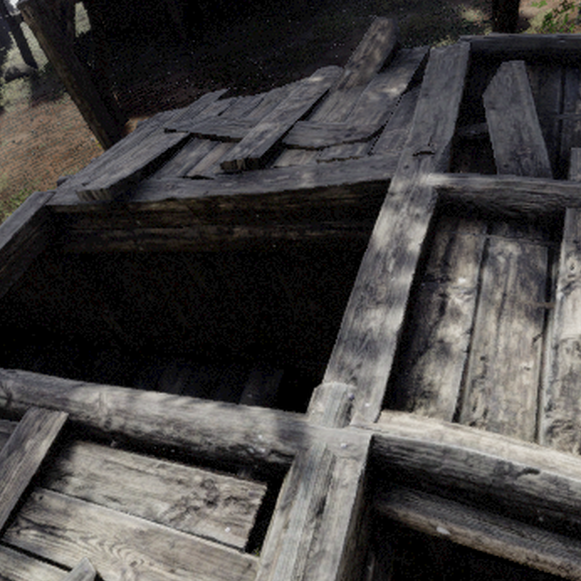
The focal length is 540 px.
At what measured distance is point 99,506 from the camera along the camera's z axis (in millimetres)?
3267

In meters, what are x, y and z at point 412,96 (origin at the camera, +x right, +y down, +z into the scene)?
(1.20, -1.95, 5.54)

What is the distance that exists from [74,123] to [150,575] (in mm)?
16394

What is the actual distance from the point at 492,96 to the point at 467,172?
82cm

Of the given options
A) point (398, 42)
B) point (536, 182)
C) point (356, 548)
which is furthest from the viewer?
point (398, 42)

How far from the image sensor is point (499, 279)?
3.83 m

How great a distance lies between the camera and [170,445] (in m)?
3.41

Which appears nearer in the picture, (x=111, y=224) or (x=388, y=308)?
(x=388, y=308)

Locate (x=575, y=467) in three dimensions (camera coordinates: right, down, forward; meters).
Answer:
(1.40, 0.88, 2.82)

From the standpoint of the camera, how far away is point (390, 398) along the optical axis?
3265mm

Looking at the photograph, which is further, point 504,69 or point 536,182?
point 504,69

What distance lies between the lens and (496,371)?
3381mm

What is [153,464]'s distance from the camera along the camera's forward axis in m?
3.39

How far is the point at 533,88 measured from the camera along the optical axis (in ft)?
17.2

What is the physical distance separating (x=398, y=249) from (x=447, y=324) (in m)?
0.65

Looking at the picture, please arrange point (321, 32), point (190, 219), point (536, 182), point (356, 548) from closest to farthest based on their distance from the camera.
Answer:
point (356, 548) < point (536, 182) < point (190, 219) < point (321, 32)

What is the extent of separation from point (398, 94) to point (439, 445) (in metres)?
4.13

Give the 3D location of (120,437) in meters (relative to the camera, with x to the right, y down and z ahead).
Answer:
(-1.17, 1.01, 3.58)

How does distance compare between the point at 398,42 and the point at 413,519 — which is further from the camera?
the point at 398,42

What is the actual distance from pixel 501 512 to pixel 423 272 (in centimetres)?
166

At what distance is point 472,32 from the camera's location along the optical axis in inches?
540

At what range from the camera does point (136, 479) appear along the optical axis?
11.0 feet

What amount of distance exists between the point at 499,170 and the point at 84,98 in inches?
258
